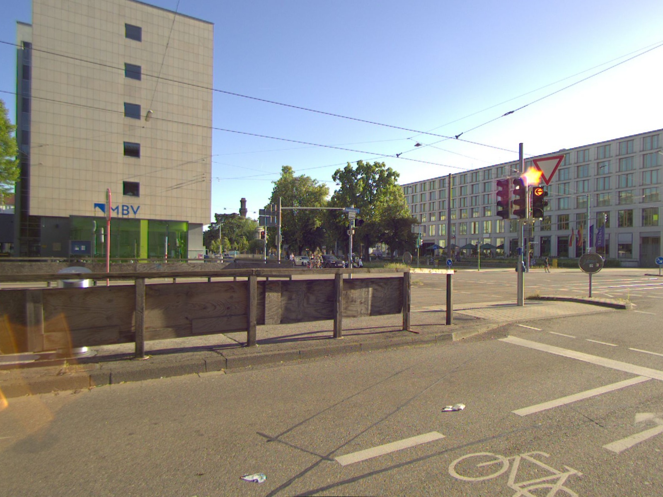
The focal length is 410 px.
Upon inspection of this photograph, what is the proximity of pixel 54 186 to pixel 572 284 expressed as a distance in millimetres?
37125

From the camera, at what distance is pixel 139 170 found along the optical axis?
119 ft

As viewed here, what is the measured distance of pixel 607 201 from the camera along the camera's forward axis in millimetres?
76391

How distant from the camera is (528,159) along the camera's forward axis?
1090 cm

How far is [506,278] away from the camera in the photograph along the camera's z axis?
23.0 meters

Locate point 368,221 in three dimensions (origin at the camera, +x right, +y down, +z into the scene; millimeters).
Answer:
(5667, -3983, 62595)

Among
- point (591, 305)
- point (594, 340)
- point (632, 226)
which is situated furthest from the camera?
point (632, 226)

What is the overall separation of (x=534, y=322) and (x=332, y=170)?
5997cm

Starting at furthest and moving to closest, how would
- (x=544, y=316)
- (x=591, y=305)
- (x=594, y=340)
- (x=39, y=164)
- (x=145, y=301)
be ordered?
1. (x=39, y=164)
2. (x=591, y=305)
3. (x=544, y=316)
4. (x=594, y=340)
5. (x=145, y=301)

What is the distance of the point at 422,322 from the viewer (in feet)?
25.8

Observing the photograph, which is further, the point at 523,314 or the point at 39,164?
the point at 39,164

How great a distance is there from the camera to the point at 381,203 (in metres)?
59.1

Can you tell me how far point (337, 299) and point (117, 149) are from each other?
35.5 metres

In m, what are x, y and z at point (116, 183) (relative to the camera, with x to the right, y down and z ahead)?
(-18.54, -5.39, 35.41)

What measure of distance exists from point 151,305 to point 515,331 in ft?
20.7

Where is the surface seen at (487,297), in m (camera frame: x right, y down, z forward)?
(4.97, 1.51, 12.88)

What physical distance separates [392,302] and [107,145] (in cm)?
3572

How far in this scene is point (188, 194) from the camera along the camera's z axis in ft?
126

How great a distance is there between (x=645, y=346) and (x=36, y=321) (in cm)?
872

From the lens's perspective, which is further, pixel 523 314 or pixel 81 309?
pixel 523 314

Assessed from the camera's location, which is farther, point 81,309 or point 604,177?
point 604,177

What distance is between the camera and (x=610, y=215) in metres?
75.8

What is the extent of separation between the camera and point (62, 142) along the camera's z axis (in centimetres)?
3346
